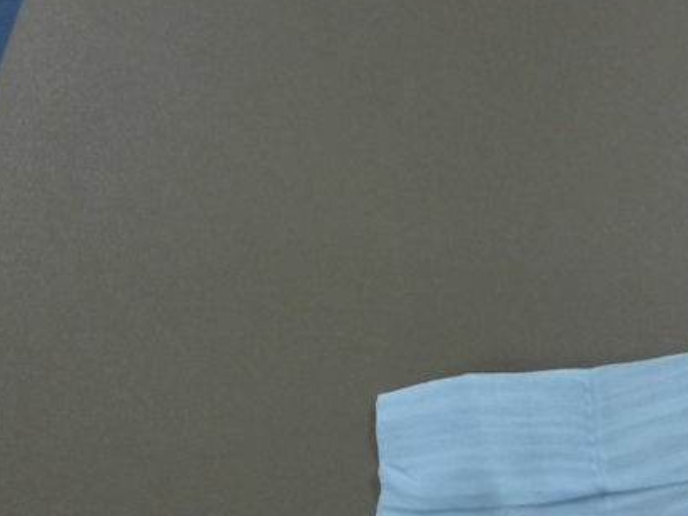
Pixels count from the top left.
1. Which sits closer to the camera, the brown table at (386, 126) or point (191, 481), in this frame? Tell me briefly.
The nearer to the camera, of the brown table at (386, 126) and point (191, 481), is point (191, 481).
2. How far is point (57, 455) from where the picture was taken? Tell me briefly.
Point (57, 455) is at a depth of 176 millimetres.
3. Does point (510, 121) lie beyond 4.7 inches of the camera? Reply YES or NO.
YES
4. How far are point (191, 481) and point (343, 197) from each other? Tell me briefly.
The vector from point (191, 481) to point (343, 197) has a length of 75 millimetres.
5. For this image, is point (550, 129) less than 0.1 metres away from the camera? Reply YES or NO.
NO
